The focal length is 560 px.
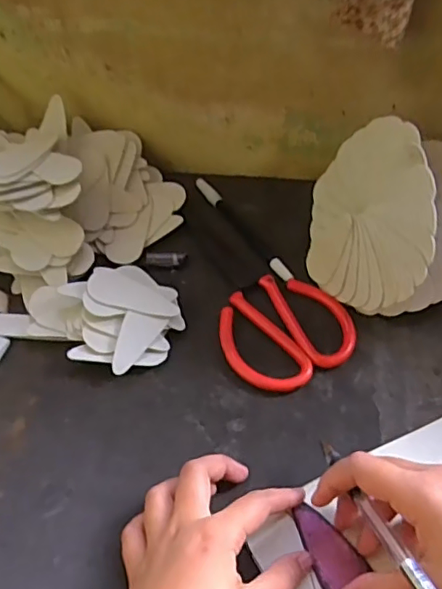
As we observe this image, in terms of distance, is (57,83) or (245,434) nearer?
(245,434)

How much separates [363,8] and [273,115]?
0.12m

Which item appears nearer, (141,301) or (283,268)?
(141,301)

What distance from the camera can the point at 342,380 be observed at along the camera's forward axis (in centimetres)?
40.8

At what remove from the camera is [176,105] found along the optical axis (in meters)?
0.51

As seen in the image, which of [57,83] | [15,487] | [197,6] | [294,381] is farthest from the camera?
[57,83]

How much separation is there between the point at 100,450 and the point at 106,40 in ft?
1.09

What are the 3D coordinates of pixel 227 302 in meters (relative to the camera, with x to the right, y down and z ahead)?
(0.005, 0.006, 0.451)

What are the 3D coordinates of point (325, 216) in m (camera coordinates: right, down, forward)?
(0.086, -0.064, 0.463)

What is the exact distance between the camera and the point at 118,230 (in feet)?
1.61

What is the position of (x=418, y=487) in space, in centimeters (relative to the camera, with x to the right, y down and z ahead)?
(9.9, 9.7, 27.5)

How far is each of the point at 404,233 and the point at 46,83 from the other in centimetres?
33.7

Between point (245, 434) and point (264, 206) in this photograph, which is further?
point (264, 206)

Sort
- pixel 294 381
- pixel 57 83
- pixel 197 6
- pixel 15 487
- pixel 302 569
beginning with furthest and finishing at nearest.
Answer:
pixel 57 83 > pixel 197 6 > pixel 294 381 > pixel 15 487 > pixel 302 569

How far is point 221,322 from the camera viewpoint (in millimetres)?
438

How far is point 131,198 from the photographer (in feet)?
1.63

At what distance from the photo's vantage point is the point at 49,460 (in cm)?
36.7

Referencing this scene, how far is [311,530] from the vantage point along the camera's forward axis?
0.34m

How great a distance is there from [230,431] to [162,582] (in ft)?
0.41

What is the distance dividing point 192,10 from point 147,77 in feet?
0.24

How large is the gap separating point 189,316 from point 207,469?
14.0 cm

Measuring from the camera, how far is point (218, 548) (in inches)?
11.18

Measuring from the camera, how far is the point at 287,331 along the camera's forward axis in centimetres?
43.3
